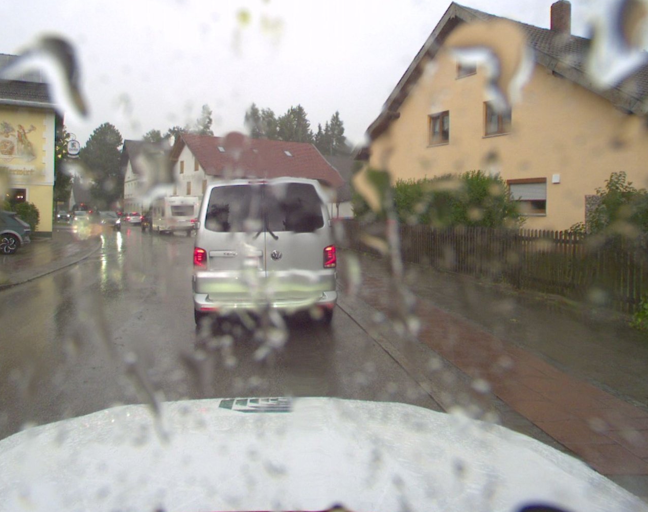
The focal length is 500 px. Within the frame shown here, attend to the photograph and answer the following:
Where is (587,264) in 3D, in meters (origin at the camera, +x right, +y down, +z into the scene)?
(3.61, 0.08, 7.64)

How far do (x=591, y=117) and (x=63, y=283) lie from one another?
14.2 meters

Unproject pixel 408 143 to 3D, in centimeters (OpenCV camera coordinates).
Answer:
(323, -454, 2042)

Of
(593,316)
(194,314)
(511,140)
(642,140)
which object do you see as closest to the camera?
(194,314)

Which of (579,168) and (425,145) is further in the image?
(425,145)

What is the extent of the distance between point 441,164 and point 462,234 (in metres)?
8.73

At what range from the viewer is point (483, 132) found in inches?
683

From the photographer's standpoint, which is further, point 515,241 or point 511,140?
point 511,140

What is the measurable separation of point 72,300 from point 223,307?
4319 millimetres

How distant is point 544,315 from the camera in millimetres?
7252

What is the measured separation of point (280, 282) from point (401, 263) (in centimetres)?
801

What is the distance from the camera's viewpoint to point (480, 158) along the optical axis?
17.5 meters

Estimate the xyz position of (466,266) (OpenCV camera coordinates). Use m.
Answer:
(2.84, 0.17, 10.85)

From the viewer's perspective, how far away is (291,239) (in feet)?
19.8

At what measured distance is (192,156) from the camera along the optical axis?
158 feet

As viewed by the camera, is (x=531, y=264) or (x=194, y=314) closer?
(x=194, y=314)

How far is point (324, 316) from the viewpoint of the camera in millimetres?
6062

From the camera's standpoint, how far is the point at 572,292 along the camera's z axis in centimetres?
797

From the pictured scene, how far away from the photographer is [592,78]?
44.8ft

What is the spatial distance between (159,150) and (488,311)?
71.3m

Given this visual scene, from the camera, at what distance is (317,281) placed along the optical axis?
6.13m

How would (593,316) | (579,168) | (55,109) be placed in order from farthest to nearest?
(55,109)
(579,168)
(593,316)

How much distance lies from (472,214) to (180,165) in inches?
1770
